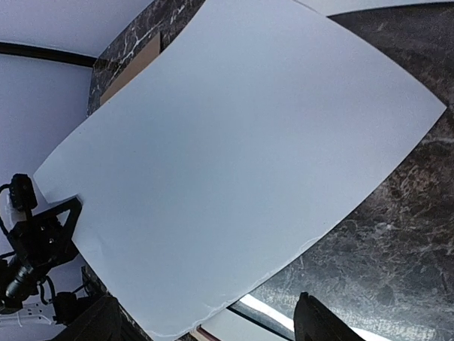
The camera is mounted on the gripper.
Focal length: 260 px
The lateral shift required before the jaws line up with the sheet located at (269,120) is 6 centimeters right.
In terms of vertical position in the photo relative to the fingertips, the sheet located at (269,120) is further up.
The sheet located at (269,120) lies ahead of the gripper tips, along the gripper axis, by 18 centimeters.
